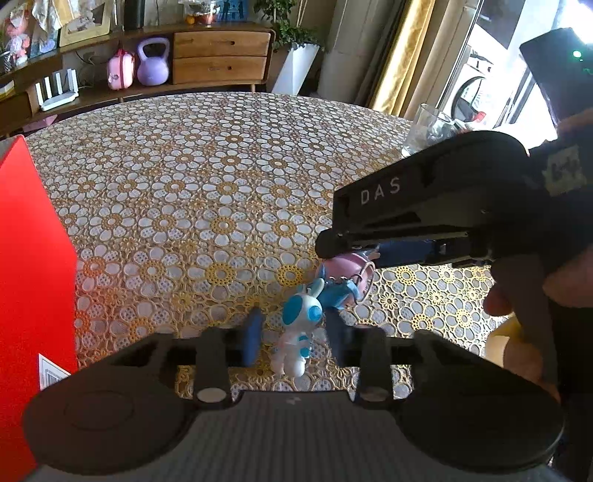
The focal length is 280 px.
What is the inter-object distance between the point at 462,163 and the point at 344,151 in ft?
0.887

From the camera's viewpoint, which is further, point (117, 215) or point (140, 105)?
point (140, 105)

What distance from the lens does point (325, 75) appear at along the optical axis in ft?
4.830

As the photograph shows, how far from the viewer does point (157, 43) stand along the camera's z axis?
3.152 feet

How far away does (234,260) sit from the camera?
0.193 meters

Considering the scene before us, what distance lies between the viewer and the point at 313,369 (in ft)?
0.505

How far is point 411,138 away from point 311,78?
1.559 meters

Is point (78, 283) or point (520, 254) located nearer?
point (520, 254)

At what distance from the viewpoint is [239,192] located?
0.779 ft

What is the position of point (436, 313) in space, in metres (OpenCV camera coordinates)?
(0.113, 0.053, 0.196)

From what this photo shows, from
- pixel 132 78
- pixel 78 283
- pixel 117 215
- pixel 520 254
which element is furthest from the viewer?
pixel 132 78

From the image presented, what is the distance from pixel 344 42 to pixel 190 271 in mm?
1635

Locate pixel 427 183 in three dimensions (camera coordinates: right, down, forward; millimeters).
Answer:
(42, -20, 78)

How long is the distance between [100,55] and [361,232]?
184.1 centimetres

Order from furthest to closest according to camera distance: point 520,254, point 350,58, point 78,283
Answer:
point 350,58 > point 78,283 > point 520,254

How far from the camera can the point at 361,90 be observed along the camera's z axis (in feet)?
4.605

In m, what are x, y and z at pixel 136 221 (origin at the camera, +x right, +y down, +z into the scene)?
(-0.126, -0.020, 0.196)

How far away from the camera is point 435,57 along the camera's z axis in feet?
3.757

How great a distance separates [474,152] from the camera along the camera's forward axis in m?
0.066

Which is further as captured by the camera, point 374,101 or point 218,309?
point 374,101

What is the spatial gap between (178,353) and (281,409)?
0.155 feet

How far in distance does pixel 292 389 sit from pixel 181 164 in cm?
22.4

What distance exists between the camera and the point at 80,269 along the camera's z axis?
15.9cm
